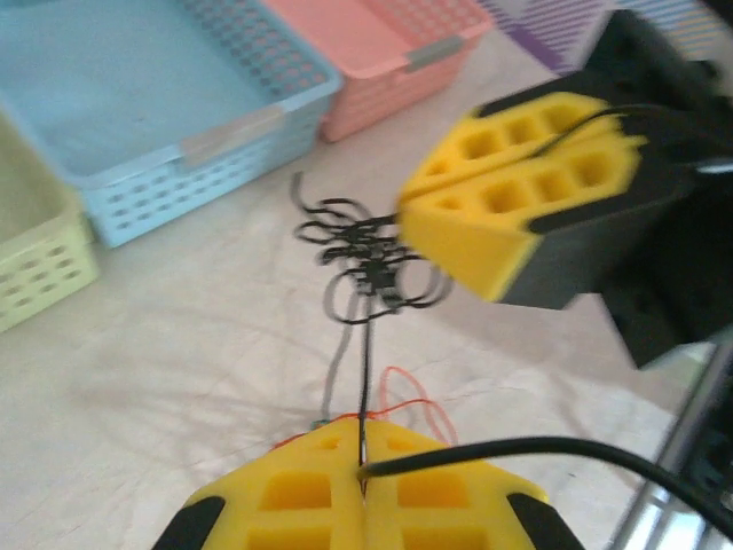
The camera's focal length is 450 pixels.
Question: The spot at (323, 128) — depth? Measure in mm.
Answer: around 405 mm

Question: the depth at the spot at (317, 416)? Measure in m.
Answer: around 0.298 m

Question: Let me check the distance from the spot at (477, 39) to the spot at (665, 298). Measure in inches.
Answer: around 15.2 in

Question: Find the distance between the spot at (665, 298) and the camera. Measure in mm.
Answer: around 139 mm

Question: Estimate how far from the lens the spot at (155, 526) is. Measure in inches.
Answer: around 9.8 in

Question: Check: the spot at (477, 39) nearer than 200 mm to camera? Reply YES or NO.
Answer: NO

